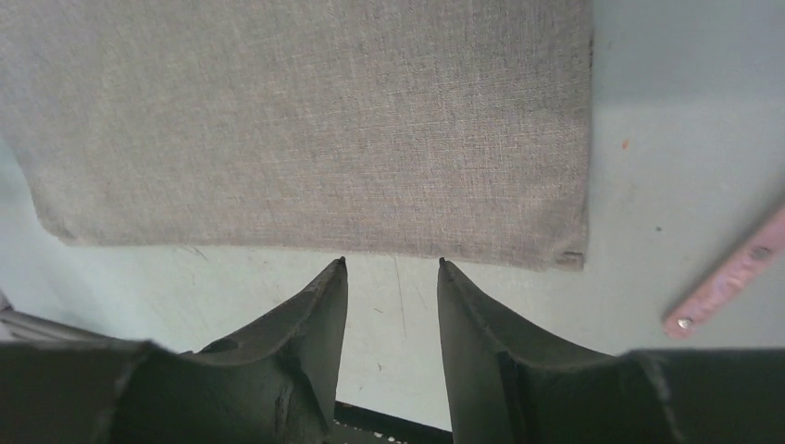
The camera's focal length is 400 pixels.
1. How long is a straight line from the fingertips to the cloth located at 342,125? Measure in metres. Just the number.
0.107
